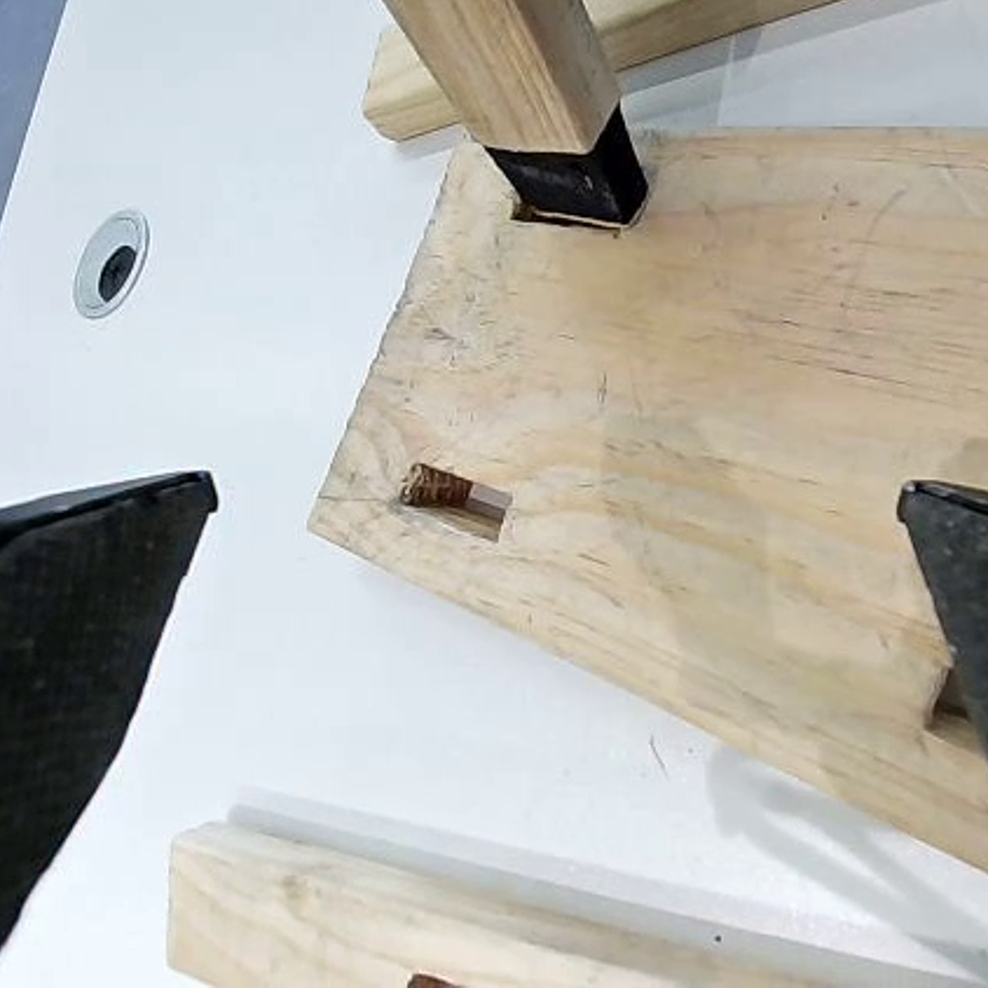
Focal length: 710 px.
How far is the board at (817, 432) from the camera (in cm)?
16.0
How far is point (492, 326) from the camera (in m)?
0.202
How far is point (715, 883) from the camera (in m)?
0.166
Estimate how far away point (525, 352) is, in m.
0.195
